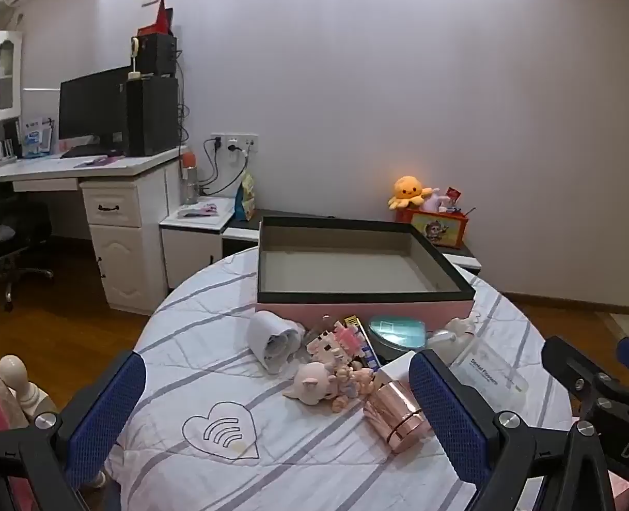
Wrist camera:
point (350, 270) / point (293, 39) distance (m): 1.307
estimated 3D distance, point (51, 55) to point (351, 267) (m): 2.313
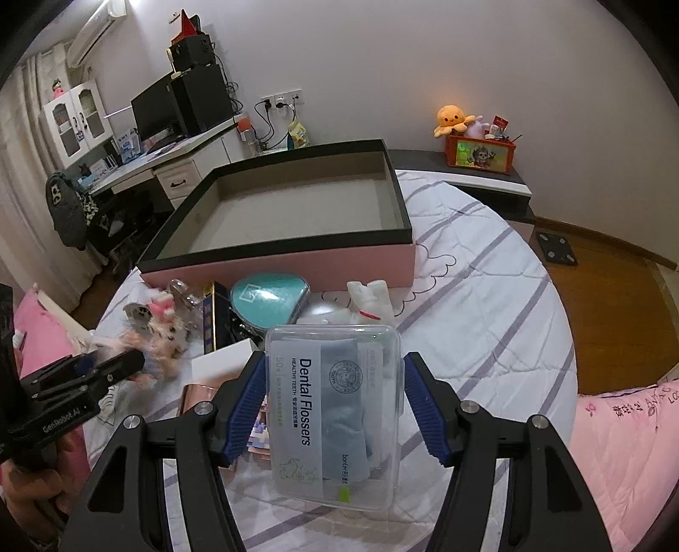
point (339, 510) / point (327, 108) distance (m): 1.498
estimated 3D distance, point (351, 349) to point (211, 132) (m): 1.361
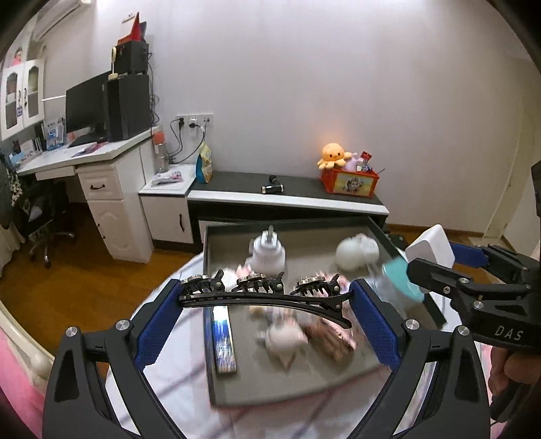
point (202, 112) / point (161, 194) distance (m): 0.568
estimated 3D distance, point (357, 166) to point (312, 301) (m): 1.325
